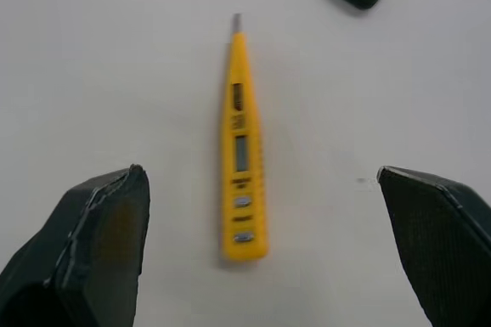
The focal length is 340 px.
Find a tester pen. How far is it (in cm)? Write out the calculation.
Pixel: (243, 158)
Opposite edges: (221, 138), (261, 137)
Span in the image = sqrt((261 - 221)^2 + (138 - 137)^2) = 40 px
Actual span ≈ 1.7 cm
Depth = focal length * actual span / span in the image = 340 * 1.7 / 40 = 14.4 cm
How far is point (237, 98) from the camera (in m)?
0.15
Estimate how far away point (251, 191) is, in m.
0.14
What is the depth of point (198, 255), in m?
0.13
